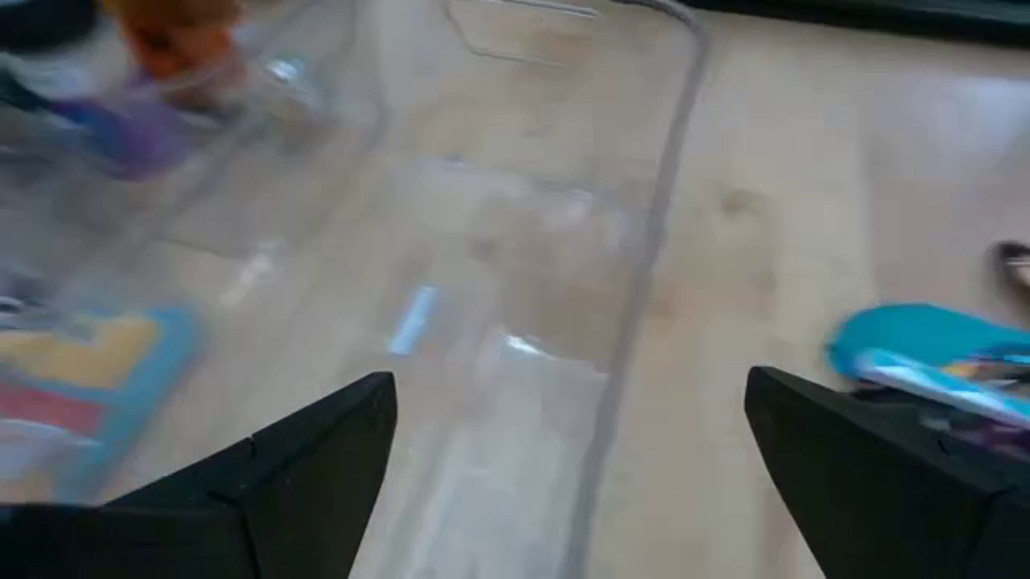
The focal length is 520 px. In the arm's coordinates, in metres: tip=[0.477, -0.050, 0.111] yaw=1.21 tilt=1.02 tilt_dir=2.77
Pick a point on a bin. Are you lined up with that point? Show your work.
Bin: pixel (531, 242)
Going straight down, the gripper lands at: (540, 527)
Error right in the image ≈ -0.002 m
Error up in the image ≈ 0.144 m
Image right, in the arm's axes = (cos(yaw), sin(yaw)) = (cos(1.21), sin(1.21)) = (0.353, 0.936)
Image up, in the arm's axes = (-sin(yaw), cos(yaw)) = (-0.936, 0.353)
Move = error right * image right + error up * image up = -0.002 * (0.353, 0.936) + 0.144 * (-0.936, 0.353) = (-0.135, 0.049) m
New position = tip + move = (0.477, -0.050) + (-0.135, 0.049) = (0.342, -0.001) m
Distance to move = sqrt((-0.135)^2 + 0.049^2) = 0.144 m
Lined up (within 0.02 m)? 0.144 >= 0.02, so no
